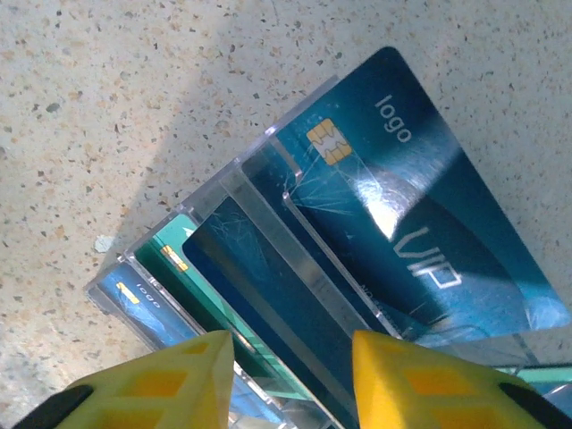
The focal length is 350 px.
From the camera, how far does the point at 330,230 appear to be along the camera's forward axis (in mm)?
105

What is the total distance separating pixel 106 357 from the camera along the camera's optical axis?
16.0 centimetres

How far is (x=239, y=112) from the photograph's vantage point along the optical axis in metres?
0.176

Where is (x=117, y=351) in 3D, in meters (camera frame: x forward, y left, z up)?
(0.162, 0.079, -0.062)

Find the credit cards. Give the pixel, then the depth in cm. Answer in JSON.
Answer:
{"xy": [393, 224], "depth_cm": 9.8}

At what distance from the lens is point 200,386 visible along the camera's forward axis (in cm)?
6.5

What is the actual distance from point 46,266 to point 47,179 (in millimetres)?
39

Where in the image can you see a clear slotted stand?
(224,183)

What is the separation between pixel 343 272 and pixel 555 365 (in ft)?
0.747

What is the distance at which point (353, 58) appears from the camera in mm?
193

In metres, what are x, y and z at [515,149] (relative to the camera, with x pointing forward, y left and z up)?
(0.227, -0.149, 0.045)

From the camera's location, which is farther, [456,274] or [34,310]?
[34,310]

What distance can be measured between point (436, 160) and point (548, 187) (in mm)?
206

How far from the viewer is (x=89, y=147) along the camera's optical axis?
0.157 m

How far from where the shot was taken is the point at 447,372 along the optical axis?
70 millimetres

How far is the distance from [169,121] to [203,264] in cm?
9.5

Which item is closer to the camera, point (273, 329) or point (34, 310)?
point (273, 329)

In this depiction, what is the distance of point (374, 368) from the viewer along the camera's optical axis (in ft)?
0.233

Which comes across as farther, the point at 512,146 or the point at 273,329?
the point at 512,146
